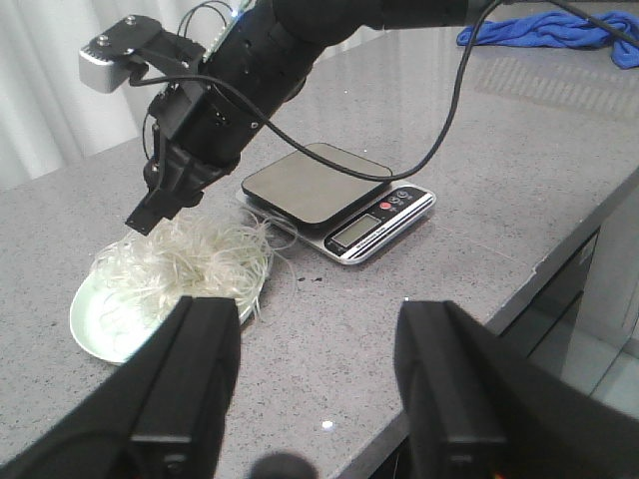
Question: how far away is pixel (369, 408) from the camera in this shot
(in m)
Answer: Maybe 0.362 m.

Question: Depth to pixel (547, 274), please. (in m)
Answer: About 0.481 m.

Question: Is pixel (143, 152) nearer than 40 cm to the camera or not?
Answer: No.

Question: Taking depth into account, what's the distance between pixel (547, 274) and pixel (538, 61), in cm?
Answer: Estimated: 54.7 cm.

